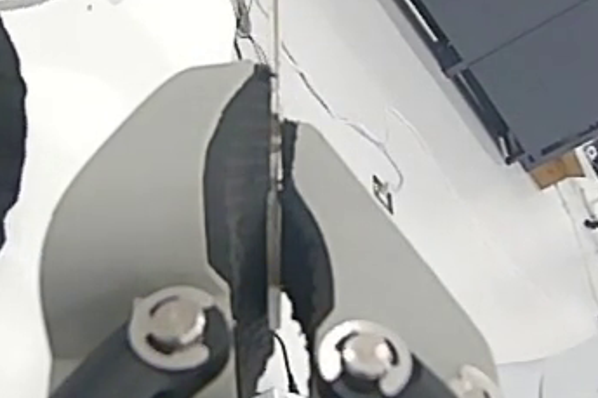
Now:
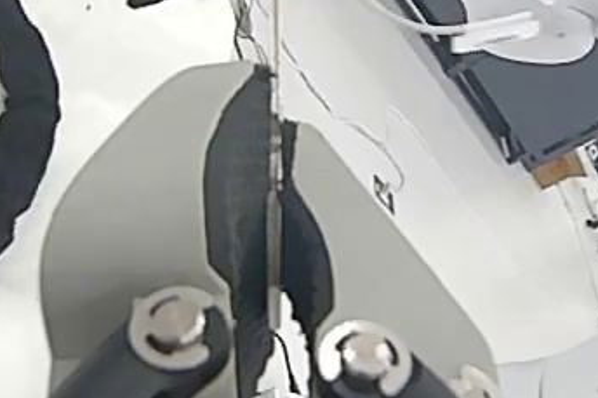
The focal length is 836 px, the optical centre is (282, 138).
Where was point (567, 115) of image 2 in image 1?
[566, 115]
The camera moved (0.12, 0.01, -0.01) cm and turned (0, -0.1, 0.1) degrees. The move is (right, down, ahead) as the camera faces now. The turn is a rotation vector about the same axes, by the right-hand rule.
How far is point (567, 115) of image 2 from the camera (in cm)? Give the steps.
In image 1: (566, 115)
Lens distortion: small
Corrected for the turn = (566, 115) rotated by (0, 0.1, -0.1) degrees = (568, 114)
Shift in x = 568 − 567 = 1 px, too small to triangulate
Estimated depth ≈ 438.4 cm
